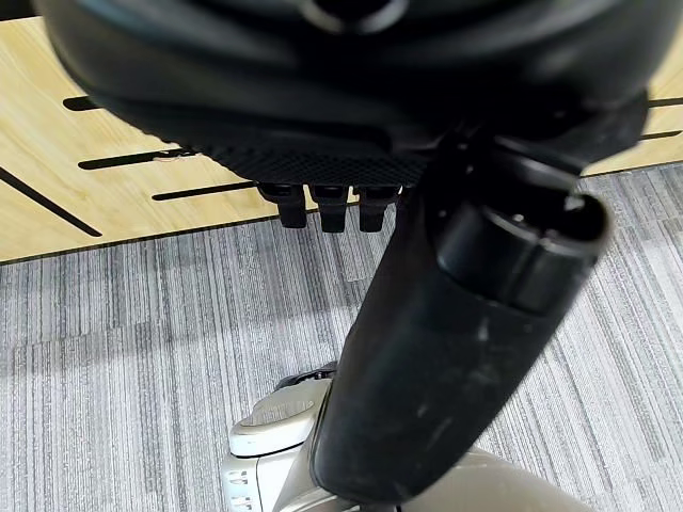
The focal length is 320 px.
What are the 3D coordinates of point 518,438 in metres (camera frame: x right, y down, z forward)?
(0.314, 0.335, 0.642)

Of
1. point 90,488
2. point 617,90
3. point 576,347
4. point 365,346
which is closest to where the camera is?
point 617,90

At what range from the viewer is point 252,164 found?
74 mm

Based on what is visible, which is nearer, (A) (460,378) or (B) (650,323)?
(A) (460,378)

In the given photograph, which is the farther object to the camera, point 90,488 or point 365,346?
point 90,488

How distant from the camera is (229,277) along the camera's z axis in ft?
2.22

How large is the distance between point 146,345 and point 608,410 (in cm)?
94.8

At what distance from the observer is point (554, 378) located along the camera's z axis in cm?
68.3

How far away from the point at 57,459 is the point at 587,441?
1.01 metres

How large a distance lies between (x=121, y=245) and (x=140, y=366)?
25.3 centimetres

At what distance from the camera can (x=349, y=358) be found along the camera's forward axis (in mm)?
77

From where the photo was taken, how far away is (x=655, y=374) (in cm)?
70.5

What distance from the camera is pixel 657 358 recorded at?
71.5 centimetres

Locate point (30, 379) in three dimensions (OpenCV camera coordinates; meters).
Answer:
(-0.626, 0.209, 0.607)

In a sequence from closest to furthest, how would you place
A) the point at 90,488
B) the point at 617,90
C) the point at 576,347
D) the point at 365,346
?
the point at 617,90, the point at 365,346, the point at 90,488, the point at 576,347

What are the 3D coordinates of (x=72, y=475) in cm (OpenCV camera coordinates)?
(-51.8, 37.1, 57.4)

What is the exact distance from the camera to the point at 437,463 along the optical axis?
0.261 feet

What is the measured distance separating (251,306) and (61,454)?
0.42 metres

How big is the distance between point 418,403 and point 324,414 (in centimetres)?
3.8

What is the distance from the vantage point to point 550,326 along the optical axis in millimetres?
54

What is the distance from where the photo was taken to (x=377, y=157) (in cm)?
6.1

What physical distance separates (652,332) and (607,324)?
10.9 centimetres
